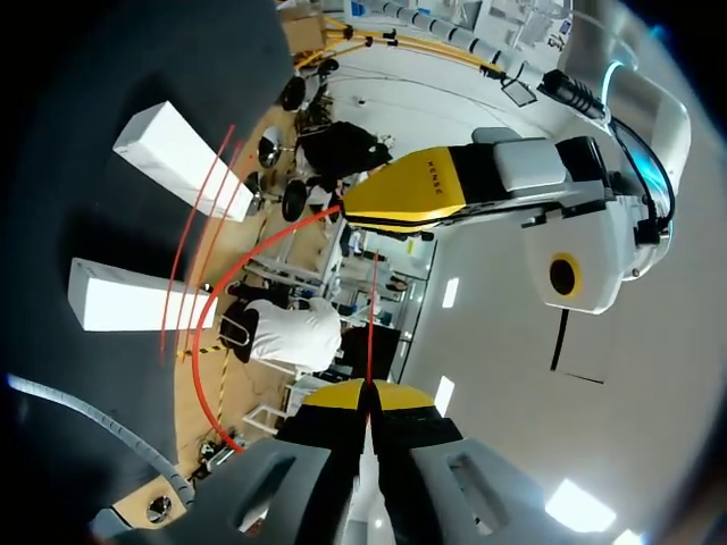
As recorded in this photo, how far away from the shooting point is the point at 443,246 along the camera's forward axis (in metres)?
5.99

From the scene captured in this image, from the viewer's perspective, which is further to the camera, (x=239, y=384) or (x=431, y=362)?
(x=431, y=362)

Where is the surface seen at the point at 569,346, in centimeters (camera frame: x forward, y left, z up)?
(124.3, -146.8, -50.8)

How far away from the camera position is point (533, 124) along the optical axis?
5.648ft

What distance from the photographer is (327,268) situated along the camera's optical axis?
72.80 inches

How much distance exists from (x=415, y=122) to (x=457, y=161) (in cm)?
303.1

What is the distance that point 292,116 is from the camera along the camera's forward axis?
69.44 inches

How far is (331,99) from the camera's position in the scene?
212.3cm

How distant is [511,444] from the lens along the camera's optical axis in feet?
4.60

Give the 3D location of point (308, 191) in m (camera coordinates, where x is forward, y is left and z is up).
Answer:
(1.755, 0.478, 0.677)

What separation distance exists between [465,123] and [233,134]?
2.69 m

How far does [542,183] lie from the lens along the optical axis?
0.241ft

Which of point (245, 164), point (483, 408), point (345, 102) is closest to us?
point (245, 164)

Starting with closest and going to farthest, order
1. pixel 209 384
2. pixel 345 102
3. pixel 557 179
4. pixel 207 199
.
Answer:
pixel 557 179 < pixel 207 199 < pixel 209 384 < pixel 345 102

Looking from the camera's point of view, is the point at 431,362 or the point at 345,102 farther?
the point at 431,362

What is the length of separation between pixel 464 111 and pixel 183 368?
137.63 inches

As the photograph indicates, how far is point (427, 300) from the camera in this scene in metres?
5.98

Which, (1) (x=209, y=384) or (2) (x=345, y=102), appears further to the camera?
(2) (x=345, y=102)

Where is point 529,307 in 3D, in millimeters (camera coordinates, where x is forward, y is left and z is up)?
(1976, -1588, -292)

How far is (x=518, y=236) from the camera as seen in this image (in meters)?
2.53

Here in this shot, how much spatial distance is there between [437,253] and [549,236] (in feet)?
20.23

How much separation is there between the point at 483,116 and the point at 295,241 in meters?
2.77

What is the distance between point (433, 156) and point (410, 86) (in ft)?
8.75
